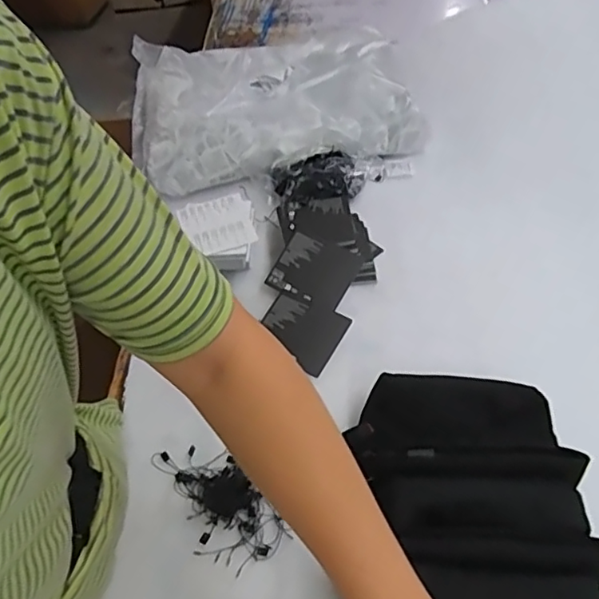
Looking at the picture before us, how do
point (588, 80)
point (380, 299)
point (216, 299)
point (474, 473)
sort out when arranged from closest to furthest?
point (216, 299)
point (474, 473)
point (380, 299)
point (588, 80)

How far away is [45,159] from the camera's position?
0.256 metres

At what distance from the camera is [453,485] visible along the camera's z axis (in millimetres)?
477

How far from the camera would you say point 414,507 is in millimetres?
467

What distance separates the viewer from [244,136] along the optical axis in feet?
2.779

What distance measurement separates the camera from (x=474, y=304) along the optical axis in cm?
68.6

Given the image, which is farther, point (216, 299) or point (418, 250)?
point (418, 250)

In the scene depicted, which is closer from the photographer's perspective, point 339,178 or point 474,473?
point 474,473

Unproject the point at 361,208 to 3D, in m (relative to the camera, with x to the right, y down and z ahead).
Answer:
(0.089, -0.131, 0.816)

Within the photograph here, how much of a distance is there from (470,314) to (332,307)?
0.163 m

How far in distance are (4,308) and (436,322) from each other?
0.511m

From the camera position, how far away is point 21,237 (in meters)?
0.258

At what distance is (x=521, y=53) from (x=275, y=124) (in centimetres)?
58.1

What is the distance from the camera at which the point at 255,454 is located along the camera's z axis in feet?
1.177

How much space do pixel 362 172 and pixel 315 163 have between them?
2.69 inches

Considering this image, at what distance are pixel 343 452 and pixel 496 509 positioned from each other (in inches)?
7.11

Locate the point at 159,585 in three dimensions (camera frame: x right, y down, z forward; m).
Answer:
(-0.131, 0.267, 0.532)

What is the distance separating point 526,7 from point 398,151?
52.7 cm

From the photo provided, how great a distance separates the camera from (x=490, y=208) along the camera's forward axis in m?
0.810

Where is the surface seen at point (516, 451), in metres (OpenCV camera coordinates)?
(0.189, 0.133, 0.498)

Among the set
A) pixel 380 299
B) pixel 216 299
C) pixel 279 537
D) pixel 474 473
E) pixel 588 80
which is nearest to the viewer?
pixel 216 299

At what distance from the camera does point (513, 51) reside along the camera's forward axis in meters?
1.126
